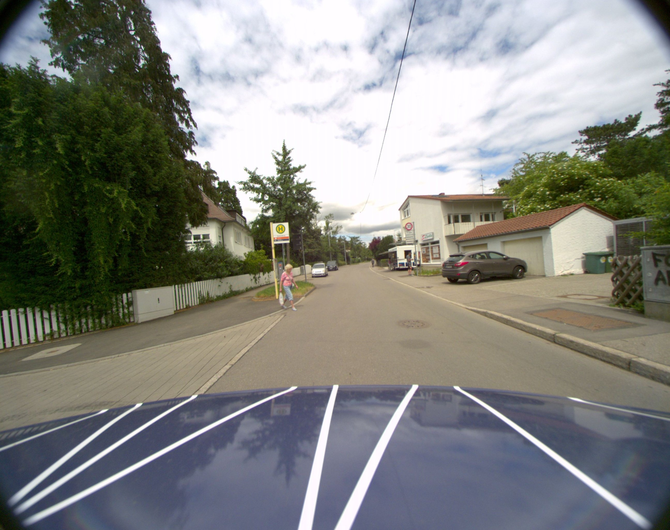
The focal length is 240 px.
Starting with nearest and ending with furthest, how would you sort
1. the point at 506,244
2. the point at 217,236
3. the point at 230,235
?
the point at 506,244, the point at 217,236, the point at 230,235

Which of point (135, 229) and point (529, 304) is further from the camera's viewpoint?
point (135, 229)

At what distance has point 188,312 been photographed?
979 cm

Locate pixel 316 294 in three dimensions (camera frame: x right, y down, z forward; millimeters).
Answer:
(-1092, 1449, 12688)

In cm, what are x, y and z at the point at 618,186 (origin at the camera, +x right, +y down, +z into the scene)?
(1586, -454, 1323)

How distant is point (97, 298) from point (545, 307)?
1325 cm

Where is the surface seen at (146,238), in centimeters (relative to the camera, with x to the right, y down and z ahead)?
(-663, -103, 823)

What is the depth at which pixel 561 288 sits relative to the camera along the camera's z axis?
9159mm

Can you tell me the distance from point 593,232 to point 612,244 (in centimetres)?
146

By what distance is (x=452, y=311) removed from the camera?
7535 millimetres

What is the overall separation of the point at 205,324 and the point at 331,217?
191 ft

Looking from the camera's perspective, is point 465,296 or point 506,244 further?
point 506,244

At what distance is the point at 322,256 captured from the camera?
183ft

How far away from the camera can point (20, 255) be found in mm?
6608

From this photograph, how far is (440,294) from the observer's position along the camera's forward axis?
10.8 metres

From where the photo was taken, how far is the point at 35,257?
6606mm

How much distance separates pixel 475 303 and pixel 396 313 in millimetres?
2957

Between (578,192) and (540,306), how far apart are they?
1484 centimetres

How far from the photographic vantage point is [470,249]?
17063 mm

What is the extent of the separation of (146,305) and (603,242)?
68.8 feet

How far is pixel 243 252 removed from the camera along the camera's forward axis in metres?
28.6

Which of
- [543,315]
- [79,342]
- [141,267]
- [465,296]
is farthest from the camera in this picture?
[465,296]
